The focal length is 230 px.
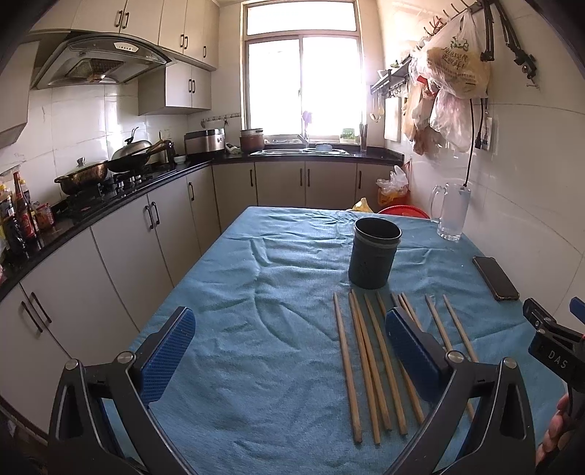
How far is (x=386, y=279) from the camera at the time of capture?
0.369 meters

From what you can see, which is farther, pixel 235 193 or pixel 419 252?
pixel 235 193

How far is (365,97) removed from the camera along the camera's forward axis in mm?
1624

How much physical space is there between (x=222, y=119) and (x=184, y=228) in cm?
126.6

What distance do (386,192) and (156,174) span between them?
4.891ft

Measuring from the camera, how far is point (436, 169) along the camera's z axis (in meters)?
0.910

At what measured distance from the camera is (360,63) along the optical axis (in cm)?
150.4

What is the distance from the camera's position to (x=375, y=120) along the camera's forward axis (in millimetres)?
1630

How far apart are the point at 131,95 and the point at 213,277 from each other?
69.10 inches

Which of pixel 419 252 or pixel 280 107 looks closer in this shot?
pixel 419 252

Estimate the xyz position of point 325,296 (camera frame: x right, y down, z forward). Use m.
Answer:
(0.056, 0.086, 0.355)

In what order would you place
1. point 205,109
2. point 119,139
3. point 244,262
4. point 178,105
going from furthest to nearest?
point 205,109 > point 178,105 > point 119,139 > point 244,262

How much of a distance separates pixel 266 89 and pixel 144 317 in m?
2.164

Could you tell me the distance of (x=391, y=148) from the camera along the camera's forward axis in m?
1.634

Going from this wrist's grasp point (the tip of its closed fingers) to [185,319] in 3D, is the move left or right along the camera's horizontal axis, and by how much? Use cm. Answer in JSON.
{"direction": "left", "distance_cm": 5.2}

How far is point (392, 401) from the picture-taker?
0.611ft

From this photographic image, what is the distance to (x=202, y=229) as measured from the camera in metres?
1.566

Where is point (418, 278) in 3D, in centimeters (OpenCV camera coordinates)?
(24.9, 6.9, 38.6)

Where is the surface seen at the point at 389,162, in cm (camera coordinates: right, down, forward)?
(69.4, -57.3, 141.0)

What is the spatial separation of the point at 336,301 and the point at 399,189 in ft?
3.887

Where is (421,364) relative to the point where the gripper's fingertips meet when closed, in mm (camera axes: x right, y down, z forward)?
(51, 13, -63)

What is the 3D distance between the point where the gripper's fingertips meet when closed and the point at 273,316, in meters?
0.202

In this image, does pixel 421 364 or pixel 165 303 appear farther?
pixel 165 303

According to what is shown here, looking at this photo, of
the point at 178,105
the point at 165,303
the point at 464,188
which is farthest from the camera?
the point at 178,105

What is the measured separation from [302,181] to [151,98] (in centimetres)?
136.5

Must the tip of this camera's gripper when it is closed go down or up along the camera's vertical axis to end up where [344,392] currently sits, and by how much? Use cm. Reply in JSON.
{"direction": "down", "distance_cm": 13.2}

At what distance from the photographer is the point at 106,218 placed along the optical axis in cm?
70.3
